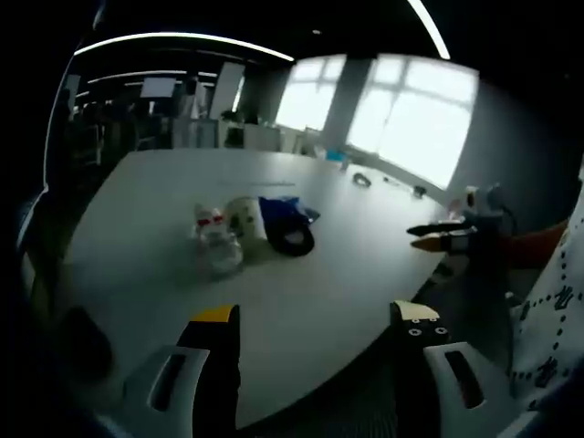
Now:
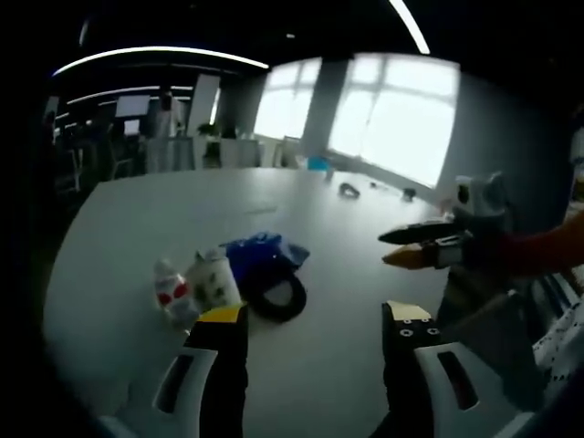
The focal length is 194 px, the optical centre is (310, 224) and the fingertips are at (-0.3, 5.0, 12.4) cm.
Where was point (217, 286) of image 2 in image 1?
[249, 215]
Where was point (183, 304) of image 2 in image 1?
[216, 233]
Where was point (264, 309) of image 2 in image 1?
[280, 246]
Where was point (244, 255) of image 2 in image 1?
[268, 206]
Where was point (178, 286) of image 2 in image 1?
[215, 216]
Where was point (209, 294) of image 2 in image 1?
[242, 220]
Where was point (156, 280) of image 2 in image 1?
[196, 212]
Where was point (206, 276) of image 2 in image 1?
[241, 208]
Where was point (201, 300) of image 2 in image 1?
[234, 227]
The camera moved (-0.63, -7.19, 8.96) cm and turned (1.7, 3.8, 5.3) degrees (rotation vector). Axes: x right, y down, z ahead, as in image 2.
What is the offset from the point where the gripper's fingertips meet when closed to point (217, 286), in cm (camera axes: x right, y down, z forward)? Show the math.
Same point in image 1: (249, 215)
Lens distortion: too large to triangulate
Depth by eye ≈ 21.2 cm
Right of the camera ≈ -11.6 cm
Down from the camera ≈ 7.8 cm
Offset = (right, down, depth) - fingertips = (-11.6, 7.8, 21.2) - (-0.3, 5.0, 12.4) = (-11.3, 2.8, 8.8) cm
Is that point where the fingertips would close? no
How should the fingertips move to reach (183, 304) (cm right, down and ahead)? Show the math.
Same point in image 1: (216, 233)
Lens distortion: too large to triangulate
Depth by eye ≈ 18.9 cm
Right of the camera ≈ -15.9 cm
Down from the camera ≈ 10.0 cm
Offset = (right, down, depth) - fingertips = (-15.9, 10.0, 18.9) - (-0.3, 5.0, 12.4) = (-15.6, 5.0, 6.5) cm
Is that point where the fingertips would close? no
